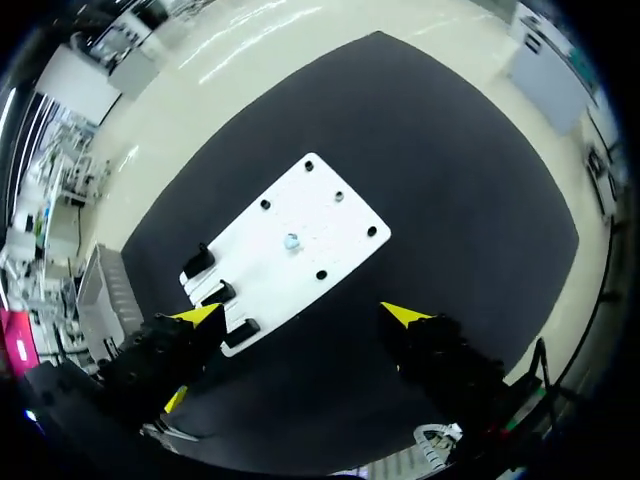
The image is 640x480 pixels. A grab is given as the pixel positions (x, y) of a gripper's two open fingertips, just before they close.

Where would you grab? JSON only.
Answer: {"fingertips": [[197, 251], [211, 276]]}

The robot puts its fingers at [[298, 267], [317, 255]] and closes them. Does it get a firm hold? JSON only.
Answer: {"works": false, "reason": "misses"}

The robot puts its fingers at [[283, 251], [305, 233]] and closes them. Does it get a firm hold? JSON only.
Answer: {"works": true}

